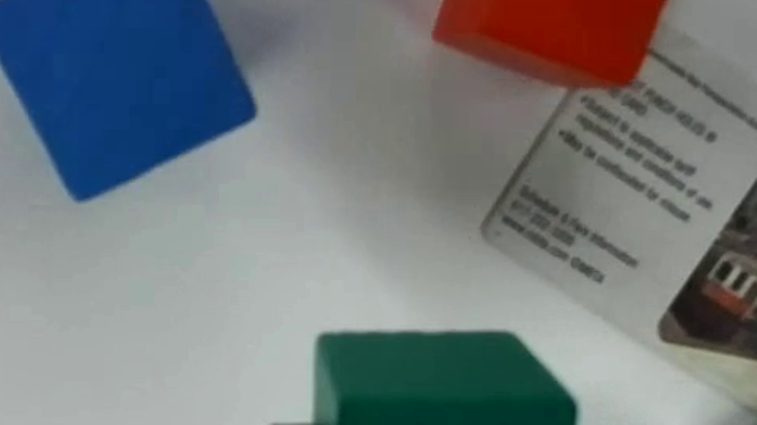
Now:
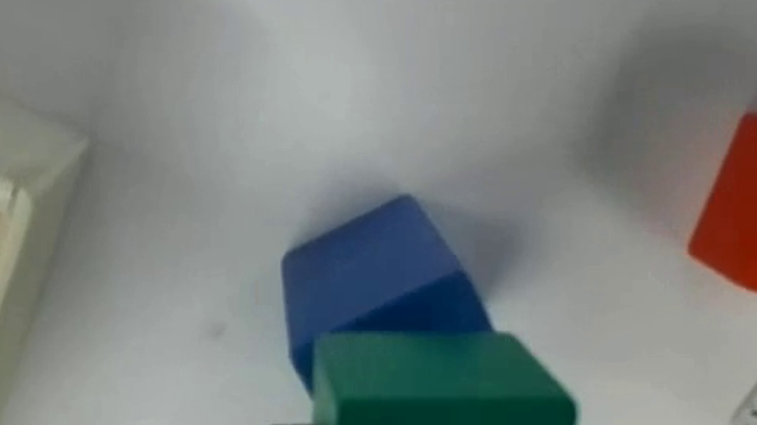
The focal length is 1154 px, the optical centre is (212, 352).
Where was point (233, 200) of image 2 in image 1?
out of view
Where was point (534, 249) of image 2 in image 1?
[278, 28]
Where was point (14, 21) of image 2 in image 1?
out of view
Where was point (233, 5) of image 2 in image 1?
out of view
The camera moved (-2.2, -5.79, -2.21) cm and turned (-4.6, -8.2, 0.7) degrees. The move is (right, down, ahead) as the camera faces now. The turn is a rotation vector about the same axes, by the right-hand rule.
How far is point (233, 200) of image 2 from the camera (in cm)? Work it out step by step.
In image 1: out of view, so can't triangulate
Estimated depth ≈ 23.0 cm
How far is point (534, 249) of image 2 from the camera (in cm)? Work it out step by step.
In image 1: (278, 28)
Lens distortion: small
Without the rotation = (278, 28) rotated by (4.6, 8.2, -0.7) degrees = (446, -84)
Shift in y = -84 - 249 = -333 px
Pixels from centre = -84 - 352 = -436 px
Depth = (focal length * move down - pixels from centre * move ahead) / shift = (1154 * (-5.79) - (-436) * (-2.21)) / (-333) = (-6681.66 - 963.56) / (-333) = -7645.22 / (-333) = 23.0 cm
